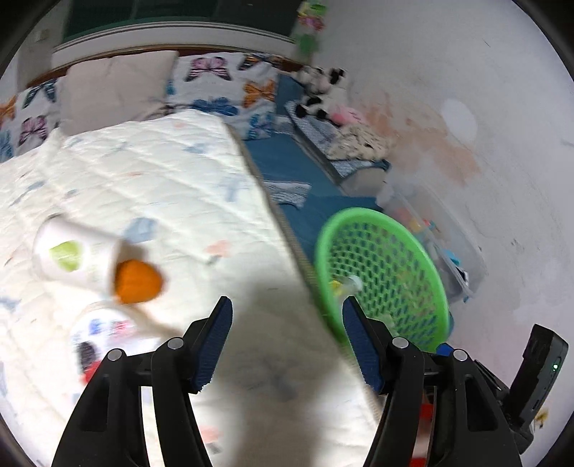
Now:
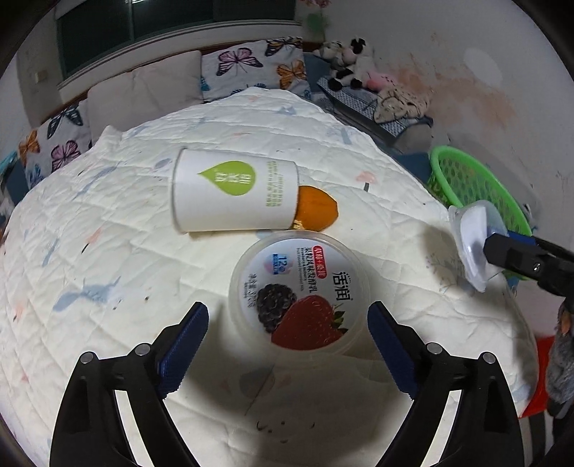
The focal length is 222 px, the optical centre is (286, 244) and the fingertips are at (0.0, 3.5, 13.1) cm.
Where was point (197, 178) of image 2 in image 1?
[46, 253]
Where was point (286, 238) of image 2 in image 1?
[107, 307]
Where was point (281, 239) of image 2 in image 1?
[105, 306]
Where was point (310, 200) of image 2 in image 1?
[127, 279]
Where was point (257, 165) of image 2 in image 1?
[84, 247]
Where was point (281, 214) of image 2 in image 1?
[103, 288]
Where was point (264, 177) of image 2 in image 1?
[88, 260]
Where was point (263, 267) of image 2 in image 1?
[87, 326]
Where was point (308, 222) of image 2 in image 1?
[124, 298]
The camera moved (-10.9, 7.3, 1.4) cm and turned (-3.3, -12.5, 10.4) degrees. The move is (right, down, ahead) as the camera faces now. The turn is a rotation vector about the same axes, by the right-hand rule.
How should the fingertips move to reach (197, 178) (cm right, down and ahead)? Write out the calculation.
Same point in image 1: (46, 253)
Lens distortion: too large to triangulate
Estimated depth: about 12.3 cm
Right of the camera: about -5.5 cm
Down from the camera: about -4.1 cm
From the fingertips = (right, down, depth) - fingertips = (-5.5, -4.1, 12.3) - (0.0, 3.5, 13.1) = (-5.5, -7.6, -0.8) cm
Would the fingertips close on that exact spot? no
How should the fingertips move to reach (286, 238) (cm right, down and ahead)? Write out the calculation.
Same point in image 1: (107, 307)
Lens distortion: too large to triangulate
Estimated depth: about 15.3 cm
Right of the camera = (x - centre x) * depth / focal length = (286 - 286) * 15.3 / 222 = 0.0 cm
Down from the camera = (y - centre y) * depth / focal length = (238 - 244) * 15.3 / 222 = -0.4 cm
From the fingertips = (right, down, depth) - fingertips = (0.0, -0.4, 15.3) - (0.0, 3.5, 13.1) = (0.0, -3.9, 2.2) cm
Would the fingertips close on that exact spot? no
